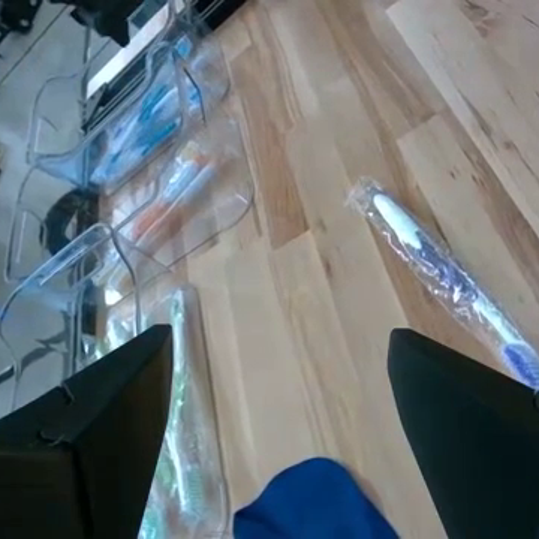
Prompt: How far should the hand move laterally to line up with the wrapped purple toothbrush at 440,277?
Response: Right: 4.6 in

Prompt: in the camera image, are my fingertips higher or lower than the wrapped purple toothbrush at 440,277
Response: Lower

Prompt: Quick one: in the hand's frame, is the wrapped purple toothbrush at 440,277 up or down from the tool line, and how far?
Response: Down: 2.1 in

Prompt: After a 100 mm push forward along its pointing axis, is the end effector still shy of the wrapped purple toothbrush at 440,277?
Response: Yes

